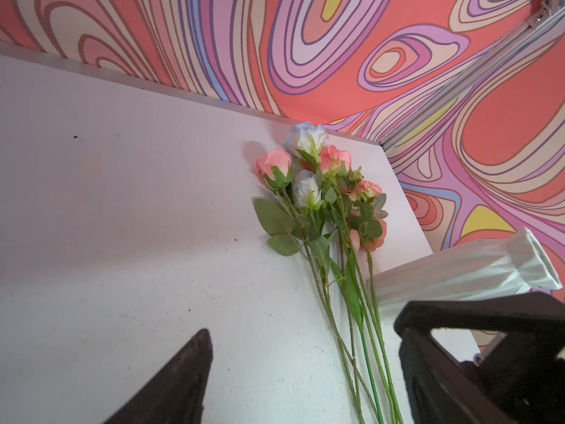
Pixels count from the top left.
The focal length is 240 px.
Query: How far are the gripper fingertips from the white vase near x=479, y=270?
Result: approx. 0.290 meters
Query: Along the approach vector, what's the offset from the TCP to the pink rose near x=333, y=156?
Result: approx. 0.392 meters
Query: right of the claw: the pink rose near x=333, y=156? (yes/no)
Result: yes
